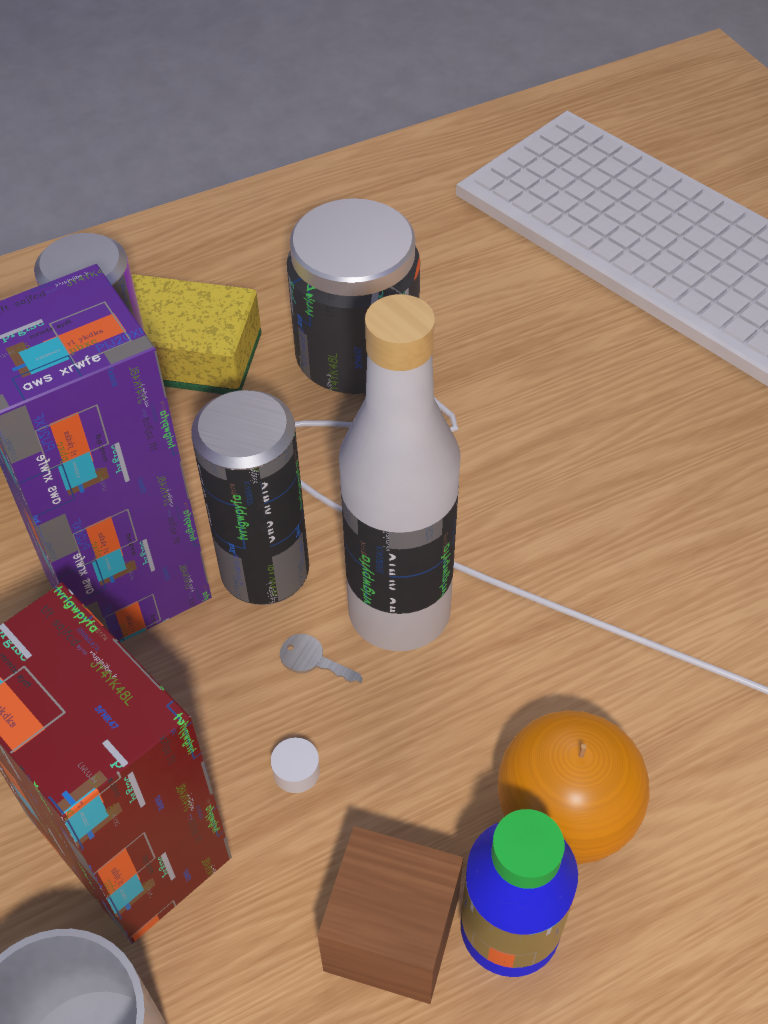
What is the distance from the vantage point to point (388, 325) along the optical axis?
0.522m

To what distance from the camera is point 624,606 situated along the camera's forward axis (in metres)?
0.708

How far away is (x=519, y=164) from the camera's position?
93.0 centimetres

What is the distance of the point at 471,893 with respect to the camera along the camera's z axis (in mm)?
536

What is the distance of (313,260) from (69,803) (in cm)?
38.3

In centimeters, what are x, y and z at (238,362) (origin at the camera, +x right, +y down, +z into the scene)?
(-9.5, -9.8, 79.3)

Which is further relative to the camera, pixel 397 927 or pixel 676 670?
pixel 676 670

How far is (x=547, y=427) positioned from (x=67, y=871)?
39.8 centimetres

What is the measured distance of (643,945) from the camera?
0.591 meters

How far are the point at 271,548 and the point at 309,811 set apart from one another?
14.1 cm

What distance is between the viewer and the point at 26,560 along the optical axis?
2.399ft

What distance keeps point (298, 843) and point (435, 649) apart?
136 millimetres

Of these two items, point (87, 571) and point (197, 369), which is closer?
point (87, 571)

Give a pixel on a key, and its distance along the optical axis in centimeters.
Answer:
[312,658], 68.6 centimeters

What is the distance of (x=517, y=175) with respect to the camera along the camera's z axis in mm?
920

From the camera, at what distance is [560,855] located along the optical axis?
1.669 ft

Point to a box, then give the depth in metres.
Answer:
[96, 454], 0.576 metres

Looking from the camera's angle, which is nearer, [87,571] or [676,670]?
[87,571]

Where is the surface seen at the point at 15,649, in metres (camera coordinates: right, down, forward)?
(-0.156, 0.058, 0.515)
